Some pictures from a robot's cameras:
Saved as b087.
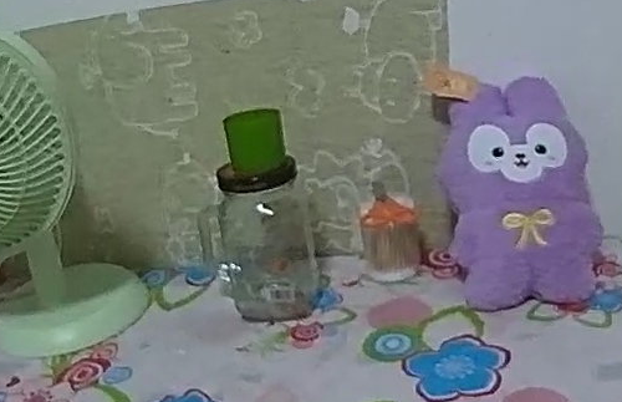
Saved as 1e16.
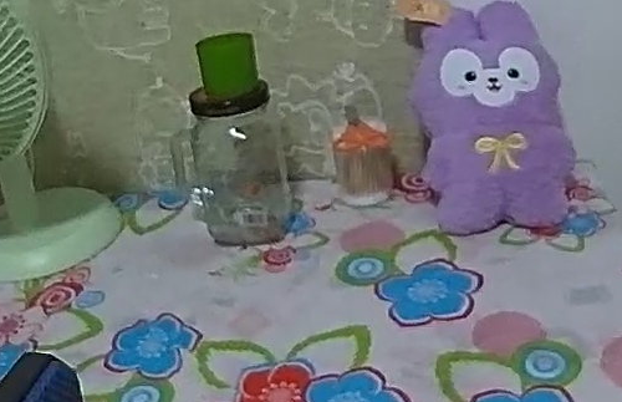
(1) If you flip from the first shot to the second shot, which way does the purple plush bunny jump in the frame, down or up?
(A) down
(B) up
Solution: (B)
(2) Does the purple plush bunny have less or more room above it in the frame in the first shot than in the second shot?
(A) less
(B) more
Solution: (B)
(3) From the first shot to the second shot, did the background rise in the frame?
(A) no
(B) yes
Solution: (B)
